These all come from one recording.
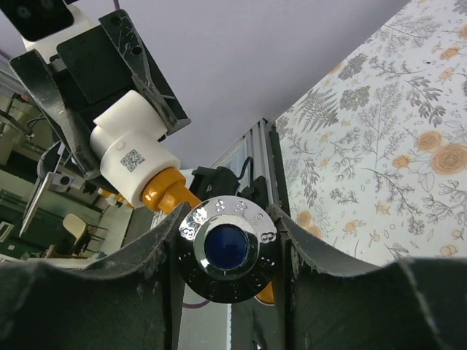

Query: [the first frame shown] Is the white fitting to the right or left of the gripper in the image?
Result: left
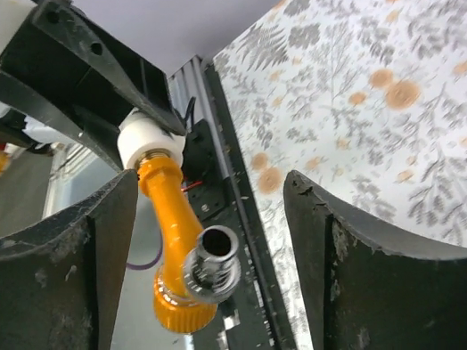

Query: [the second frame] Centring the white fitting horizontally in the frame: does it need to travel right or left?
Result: right
